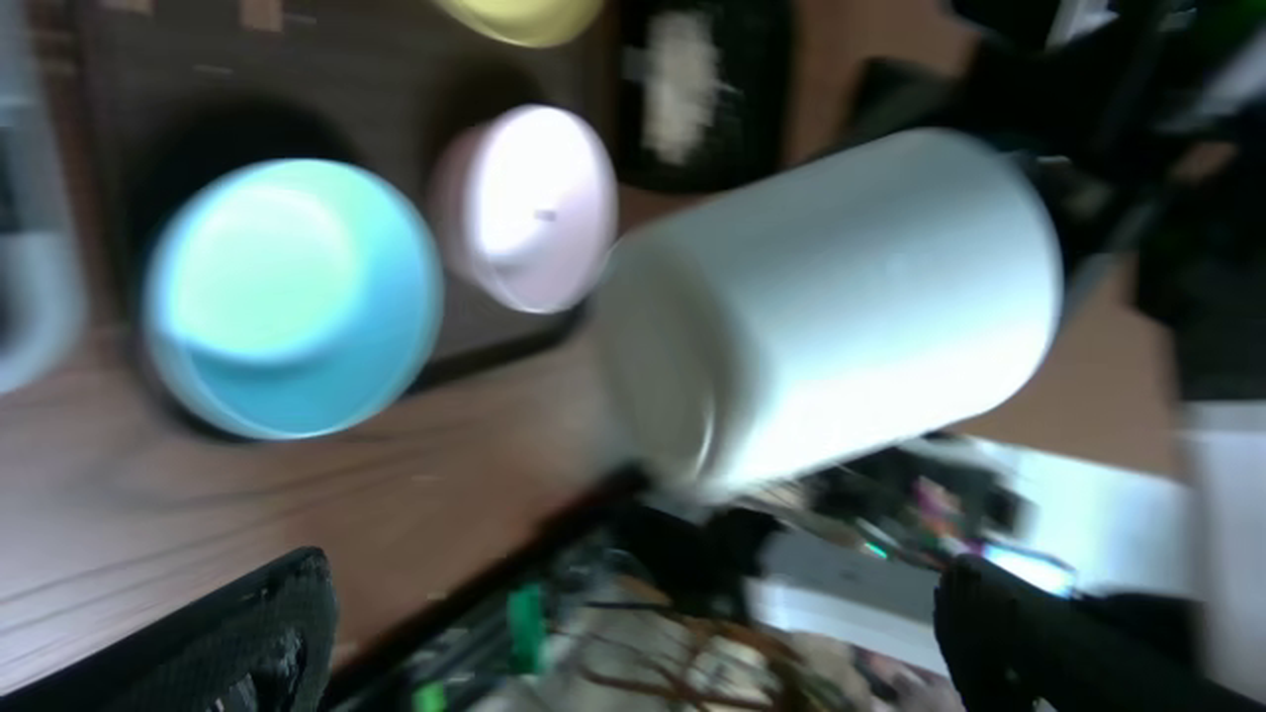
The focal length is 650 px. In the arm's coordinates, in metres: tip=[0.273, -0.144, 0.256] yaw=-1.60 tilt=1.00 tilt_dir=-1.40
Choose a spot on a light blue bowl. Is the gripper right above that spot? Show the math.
Light blue bowl: at (291, 303)
Where the gripper would land: (30, 329)
Offset right in the picture: about 0.095 m
Offset up in the picture: about -0.005 m, ignoring height (the point only appears above the landing spot because of the viewpoint)
Picture right, in the arm's axes = (cos(yaw), sin(yaw)) = (cos(-1.60), sin(-1.60)) = (-0.029, -1.000)
Picture up, in the arm's axes = (-sin(yaw), cos(yaw)) = (1.000, -0.029)
Move = offset right * picture right + offset up * picture up = 0.095 * (-0.029, -1.000) + (-0.005) * (1.000, -0.029) = (-0.008, -0.095) m
New position = tip + move = (0.273, -0.144) + (-0.008, -0.095) = (0.265, -0.239) m
Length of the move = sqrt((-0.008)^2 + (-0.095)^2) = 0.095 m
Lined up (within 0.02 m)? 0.095 >= 0.02, so no
